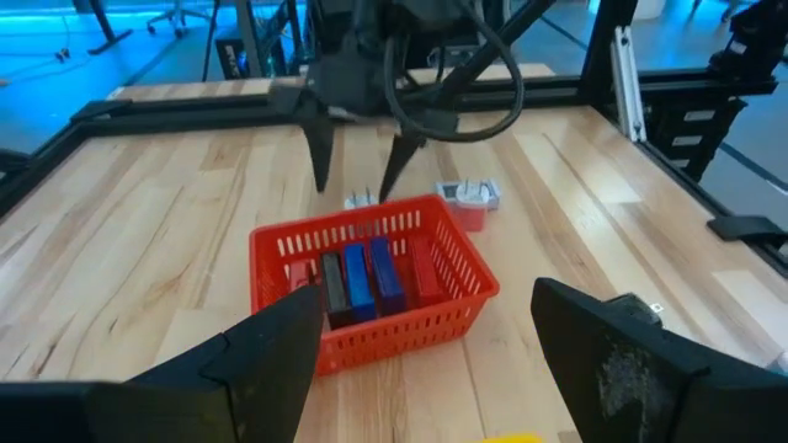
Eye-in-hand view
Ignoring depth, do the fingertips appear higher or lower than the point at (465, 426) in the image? higher
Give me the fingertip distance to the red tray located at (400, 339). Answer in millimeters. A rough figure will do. about 160 millimetres
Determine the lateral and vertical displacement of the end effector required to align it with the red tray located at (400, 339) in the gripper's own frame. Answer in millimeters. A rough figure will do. left by 8 millimetres, down by 103 millimetres
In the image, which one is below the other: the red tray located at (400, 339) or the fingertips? the red tray located at (400, 339)
